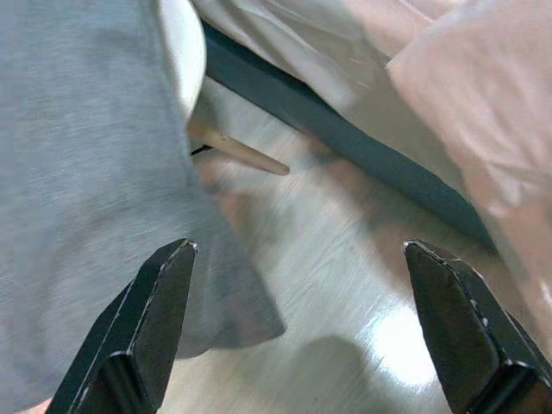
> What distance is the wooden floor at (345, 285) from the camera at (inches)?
25.3
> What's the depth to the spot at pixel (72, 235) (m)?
0.146
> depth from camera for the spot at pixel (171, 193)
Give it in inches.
6.4
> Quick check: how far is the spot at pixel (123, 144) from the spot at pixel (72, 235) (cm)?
4.7
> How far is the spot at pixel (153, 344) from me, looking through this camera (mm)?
78
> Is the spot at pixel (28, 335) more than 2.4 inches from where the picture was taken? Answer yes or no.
yes
